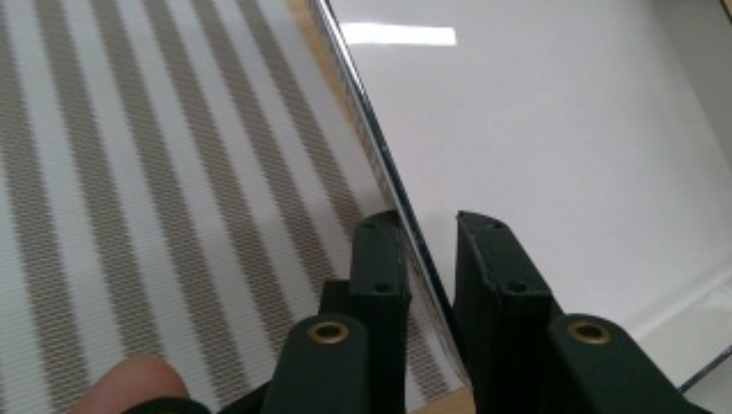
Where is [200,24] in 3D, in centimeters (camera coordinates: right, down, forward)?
(-8.1, -9.0, 25.0)

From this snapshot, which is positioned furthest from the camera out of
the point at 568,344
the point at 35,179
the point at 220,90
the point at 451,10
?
the point at 220,90

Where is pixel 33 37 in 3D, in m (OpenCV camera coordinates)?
(-0.142, -0.072, 0.219)

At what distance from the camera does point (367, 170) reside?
231mm

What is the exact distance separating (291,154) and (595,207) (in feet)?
0.419

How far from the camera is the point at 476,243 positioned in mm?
92

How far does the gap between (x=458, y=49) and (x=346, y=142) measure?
87mm

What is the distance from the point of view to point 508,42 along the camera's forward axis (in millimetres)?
170

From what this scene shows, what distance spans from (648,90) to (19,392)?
9.29 inches

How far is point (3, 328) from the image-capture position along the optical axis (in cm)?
15.8

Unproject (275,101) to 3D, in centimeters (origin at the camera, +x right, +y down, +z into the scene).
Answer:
(-4.2, -4.9, 23.7)

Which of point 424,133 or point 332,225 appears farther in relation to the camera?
point 332,225

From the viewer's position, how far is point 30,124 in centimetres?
19.7

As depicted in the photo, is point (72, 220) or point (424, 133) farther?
point (72, 220)

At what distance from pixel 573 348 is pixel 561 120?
120 mm

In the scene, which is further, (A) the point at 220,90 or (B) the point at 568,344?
(A) the point at 220,90

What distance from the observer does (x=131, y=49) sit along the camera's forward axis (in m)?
0.230

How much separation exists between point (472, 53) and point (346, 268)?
95mm

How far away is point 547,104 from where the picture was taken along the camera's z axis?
168 millimetres

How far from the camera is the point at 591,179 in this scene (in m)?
0.165

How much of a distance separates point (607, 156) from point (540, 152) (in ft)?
0.090

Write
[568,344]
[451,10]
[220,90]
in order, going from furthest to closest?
[220,90], [451,10], [568,344]

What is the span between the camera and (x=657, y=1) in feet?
0.646
